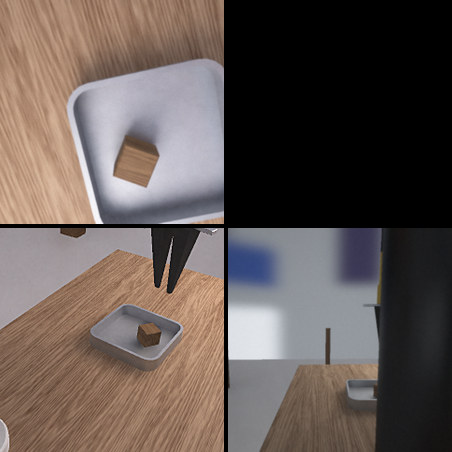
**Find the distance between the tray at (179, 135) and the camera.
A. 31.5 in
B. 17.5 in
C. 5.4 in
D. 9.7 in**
D.

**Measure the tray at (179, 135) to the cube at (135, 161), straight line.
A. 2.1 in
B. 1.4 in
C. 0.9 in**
A.

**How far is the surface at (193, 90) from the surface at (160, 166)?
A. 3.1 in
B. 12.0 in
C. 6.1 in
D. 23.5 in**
A.

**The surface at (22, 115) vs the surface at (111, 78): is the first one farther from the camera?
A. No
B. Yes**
B.

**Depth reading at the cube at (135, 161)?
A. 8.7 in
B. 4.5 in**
A.

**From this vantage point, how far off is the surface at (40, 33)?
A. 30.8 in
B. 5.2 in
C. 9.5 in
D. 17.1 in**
C.

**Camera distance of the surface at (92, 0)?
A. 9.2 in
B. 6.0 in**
A.

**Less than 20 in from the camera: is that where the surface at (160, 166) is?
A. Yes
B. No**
A.

